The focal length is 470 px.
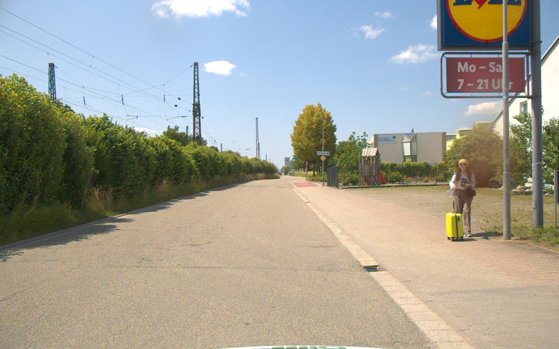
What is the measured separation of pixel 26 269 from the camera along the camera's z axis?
282 inches

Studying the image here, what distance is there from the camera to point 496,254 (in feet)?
25.7

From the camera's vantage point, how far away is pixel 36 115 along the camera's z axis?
39.6ft

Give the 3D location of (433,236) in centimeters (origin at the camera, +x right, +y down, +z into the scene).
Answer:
(324, 133, 1019)

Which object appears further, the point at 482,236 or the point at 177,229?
the point at 177,229

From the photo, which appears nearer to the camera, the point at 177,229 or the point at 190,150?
the point at 177,229

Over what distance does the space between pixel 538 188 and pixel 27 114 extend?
475 inches

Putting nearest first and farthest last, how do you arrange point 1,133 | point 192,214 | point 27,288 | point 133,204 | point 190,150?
1. point 27,288
2. point 1,133
3. point 192,214
4. point 133,204
5. point 190,150

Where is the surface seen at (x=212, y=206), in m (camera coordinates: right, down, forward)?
(-3.04, 1.41, 20.08)

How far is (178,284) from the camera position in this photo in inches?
248

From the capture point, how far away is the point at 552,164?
1993 centimetres

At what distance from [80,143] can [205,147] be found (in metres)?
28.2

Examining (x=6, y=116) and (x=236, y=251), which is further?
(x=6, y=116)

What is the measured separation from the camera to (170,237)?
1068cm

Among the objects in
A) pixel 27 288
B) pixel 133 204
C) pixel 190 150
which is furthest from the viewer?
pixel 190 150

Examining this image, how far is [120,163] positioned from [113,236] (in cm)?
860

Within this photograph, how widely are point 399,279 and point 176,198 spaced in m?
19.6

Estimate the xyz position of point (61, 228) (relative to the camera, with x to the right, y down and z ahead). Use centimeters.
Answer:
(-552, 135, 1167)

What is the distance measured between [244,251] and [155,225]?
496cm

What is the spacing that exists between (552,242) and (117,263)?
300 inches

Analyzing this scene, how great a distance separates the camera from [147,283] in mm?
6286

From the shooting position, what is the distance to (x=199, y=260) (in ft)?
26.1

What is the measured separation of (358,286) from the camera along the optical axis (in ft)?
20.5
